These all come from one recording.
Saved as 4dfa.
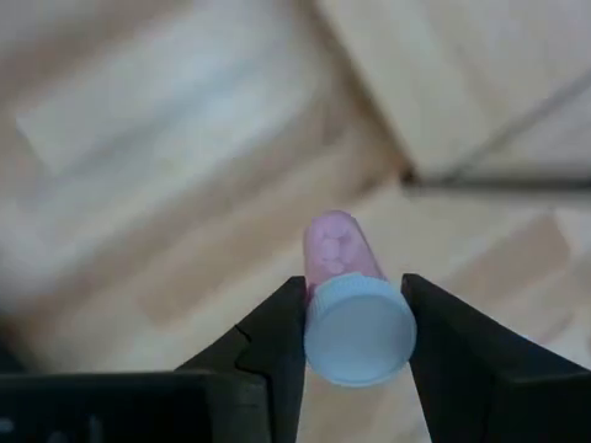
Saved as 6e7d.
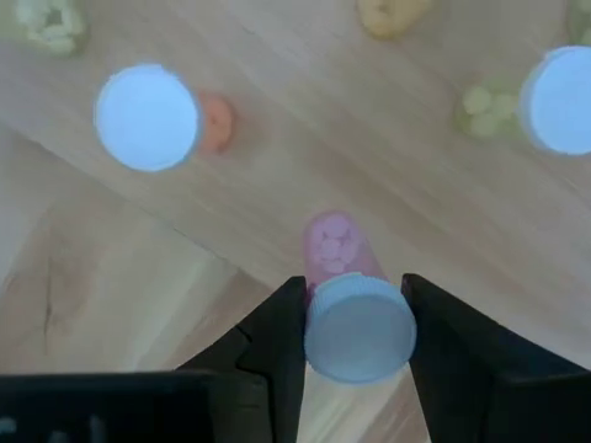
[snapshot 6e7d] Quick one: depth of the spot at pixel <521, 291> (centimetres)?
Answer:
It's about 17.2 cm away.
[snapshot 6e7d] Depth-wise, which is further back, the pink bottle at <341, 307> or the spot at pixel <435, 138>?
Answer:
The spot at pixel <435, 138> is the more distant one.
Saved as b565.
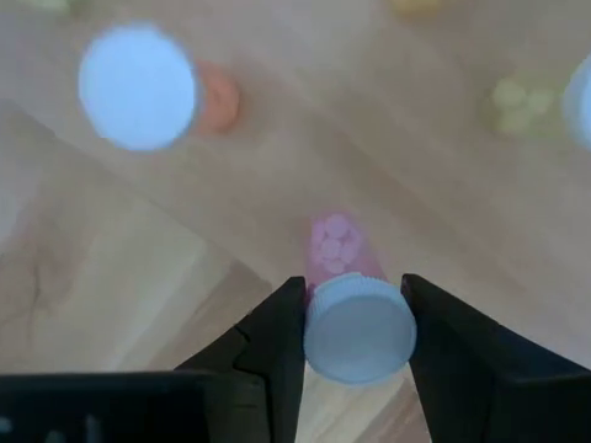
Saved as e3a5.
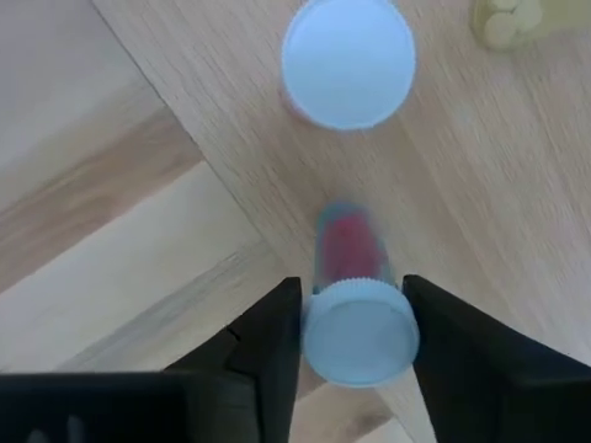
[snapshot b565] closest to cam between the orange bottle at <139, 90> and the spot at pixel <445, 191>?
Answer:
The orange bottle at <139, 90> is closest.
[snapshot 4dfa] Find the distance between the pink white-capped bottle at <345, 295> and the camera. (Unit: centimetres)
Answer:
Roughly 8.4 cm.
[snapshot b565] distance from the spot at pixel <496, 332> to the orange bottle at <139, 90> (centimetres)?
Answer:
I'd say 8.8 cm.
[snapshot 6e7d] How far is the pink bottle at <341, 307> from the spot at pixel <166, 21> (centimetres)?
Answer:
Somewhere around 13.2 cm.
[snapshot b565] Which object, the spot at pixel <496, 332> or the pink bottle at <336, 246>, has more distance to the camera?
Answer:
The pink bottle at <336, 246> is deeper.
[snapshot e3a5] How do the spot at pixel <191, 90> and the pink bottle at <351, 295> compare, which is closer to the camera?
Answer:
The nearer one is the pink bottle at <351, 295>.
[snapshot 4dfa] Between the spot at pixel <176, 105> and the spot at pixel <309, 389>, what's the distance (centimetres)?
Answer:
I'd say 22.9 cm.
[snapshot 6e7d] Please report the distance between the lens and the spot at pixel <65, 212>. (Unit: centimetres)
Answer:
The depth is 22.1 cm.
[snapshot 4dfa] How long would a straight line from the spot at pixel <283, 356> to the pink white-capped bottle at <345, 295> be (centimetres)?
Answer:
I get 2.1 cm.
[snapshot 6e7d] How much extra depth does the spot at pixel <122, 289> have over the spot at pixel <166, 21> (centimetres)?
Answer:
Just about 7.5 cm.
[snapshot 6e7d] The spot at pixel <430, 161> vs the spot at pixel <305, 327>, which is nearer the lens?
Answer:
Should be the spot at pixel <305, 327>.
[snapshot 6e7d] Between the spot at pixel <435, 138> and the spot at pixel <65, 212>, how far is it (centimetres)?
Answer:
About 19.3 cm apart.
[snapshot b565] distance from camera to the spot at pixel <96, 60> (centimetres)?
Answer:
Around 8.9 cm.
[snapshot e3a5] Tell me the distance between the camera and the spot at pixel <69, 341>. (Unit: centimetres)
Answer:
Looks like 19.6 cm.
